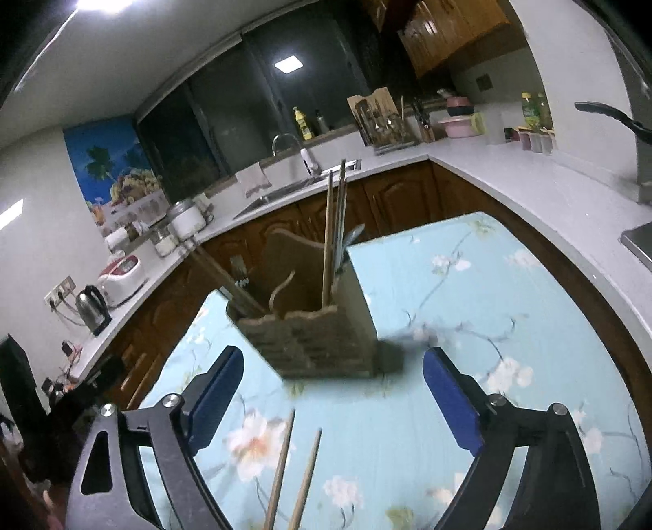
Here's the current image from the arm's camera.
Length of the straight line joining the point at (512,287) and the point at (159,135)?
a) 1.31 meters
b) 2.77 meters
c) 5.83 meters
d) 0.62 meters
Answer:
b
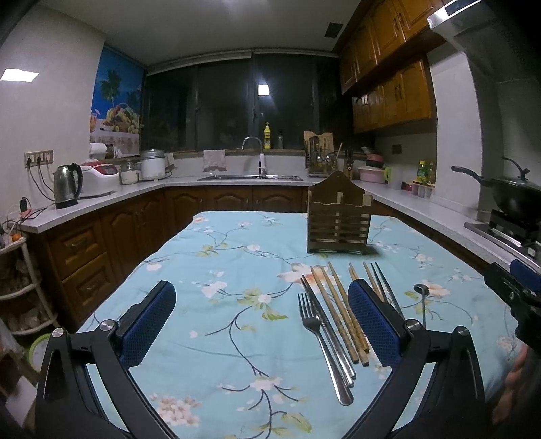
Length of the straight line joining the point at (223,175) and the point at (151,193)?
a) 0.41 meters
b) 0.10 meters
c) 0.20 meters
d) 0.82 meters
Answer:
d
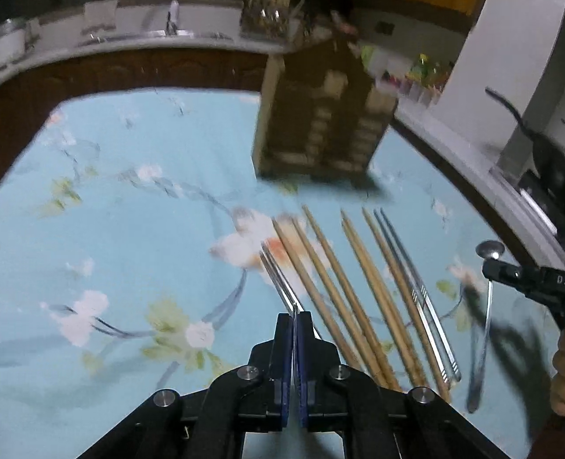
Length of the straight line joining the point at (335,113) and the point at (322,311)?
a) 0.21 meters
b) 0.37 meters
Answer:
a
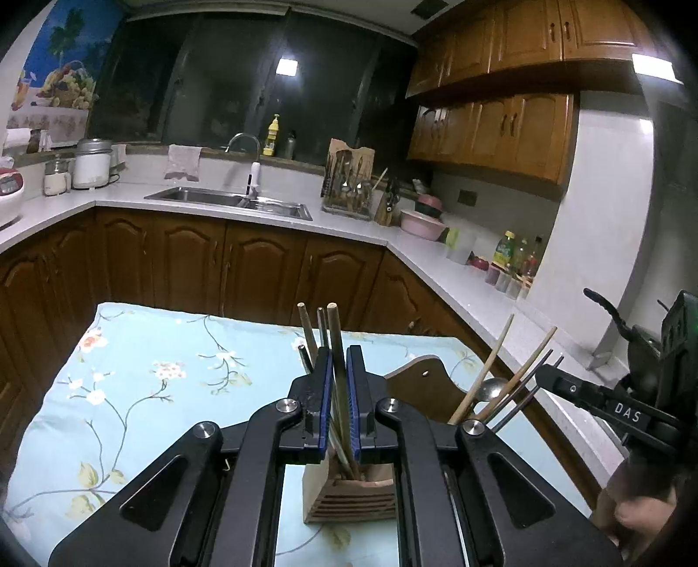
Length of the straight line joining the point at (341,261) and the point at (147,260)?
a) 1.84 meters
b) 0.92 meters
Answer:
b
